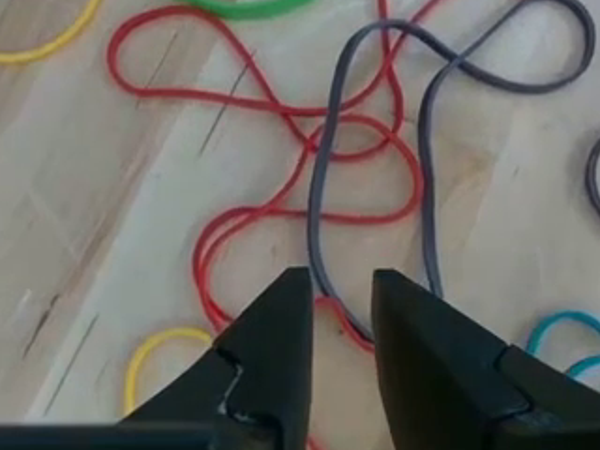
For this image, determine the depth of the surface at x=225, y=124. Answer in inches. 6.9 inches
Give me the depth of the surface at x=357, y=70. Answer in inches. 7.0 inches
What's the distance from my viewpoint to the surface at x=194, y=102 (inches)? 6.9 inches
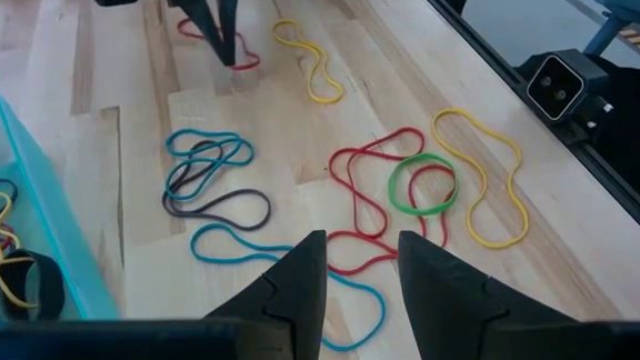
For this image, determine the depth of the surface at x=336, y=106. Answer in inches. 13.2 inches
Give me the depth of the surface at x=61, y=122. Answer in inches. 12.9 inches
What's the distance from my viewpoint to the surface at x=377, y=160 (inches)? 11.7 inches
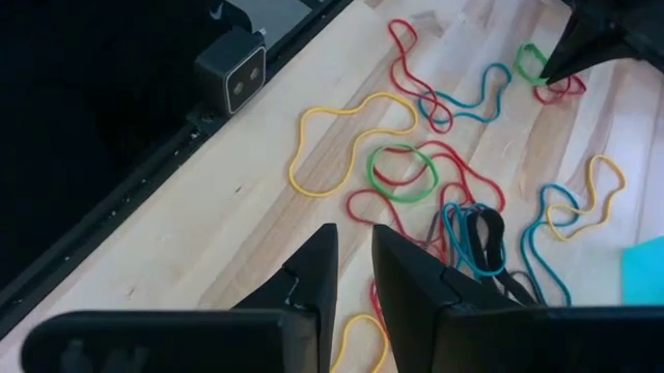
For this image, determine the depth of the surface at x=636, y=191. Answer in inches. 14.0 inches
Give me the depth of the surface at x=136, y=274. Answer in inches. 8.3 inches
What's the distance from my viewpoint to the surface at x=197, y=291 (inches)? 8.5 inches
